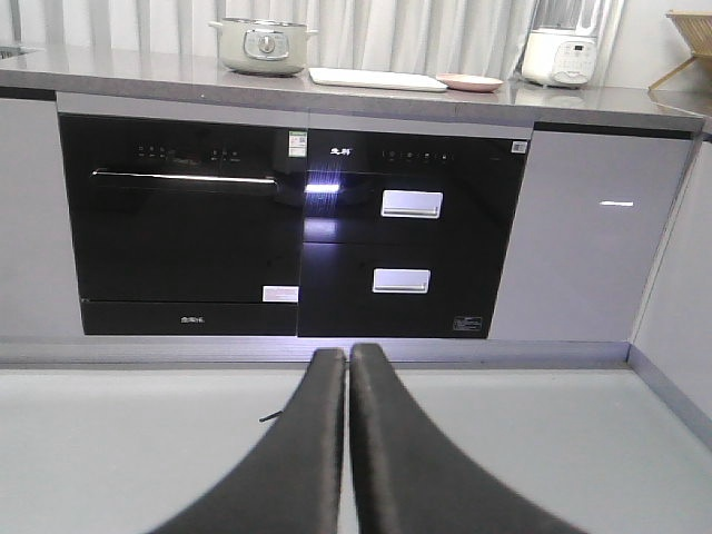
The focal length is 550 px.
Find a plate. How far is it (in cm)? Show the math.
Pixel: (463, 82)
Opposite edges: (437, 79), (499, 86)
Apparent size = √((499 - 437)² + (86 - 79)²) = 62 px
Real size ≈ 17.9 cm
Depth = focal length × real size / apparent size = 550 × 17.9 / 62 = 158.8 cm
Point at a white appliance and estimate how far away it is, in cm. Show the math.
Pixel: (562, 43)
Opposite edges: (529, 33), (597, 47)
Apparent size = √((597 - 529)² + (47 - 33)²) = 69 px
Real size ≈ 22.1 cm
Depth = focal length × real size / apparent size = 550 × 22.1 / 69 = 176.2 cm
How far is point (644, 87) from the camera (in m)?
2.072
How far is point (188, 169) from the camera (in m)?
1.391
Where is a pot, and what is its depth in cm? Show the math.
Pixel: (256, 47)
Opposite edges: (219, 43), (305, 50)
Apparent size = √((305 - 219)² + (50 - 43)²) = 86 px
Real size ≈ 23.7 cm
Depth = focal length × real size / apparent size = 550 × 23.7 / 86 = 151.6 cm
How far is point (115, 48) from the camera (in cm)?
184.5
